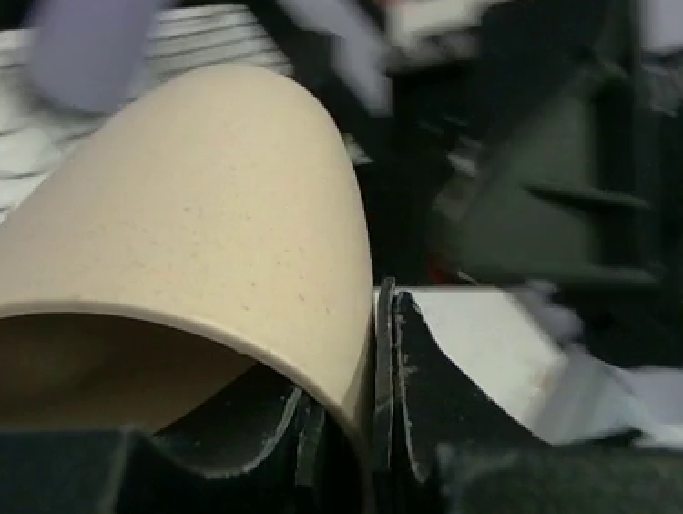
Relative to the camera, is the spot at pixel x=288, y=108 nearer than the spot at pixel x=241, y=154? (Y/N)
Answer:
N
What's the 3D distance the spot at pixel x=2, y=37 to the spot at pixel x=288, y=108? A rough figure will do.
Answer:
47 cm
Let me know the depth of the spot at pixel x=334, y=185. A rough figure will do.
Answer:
14 cm
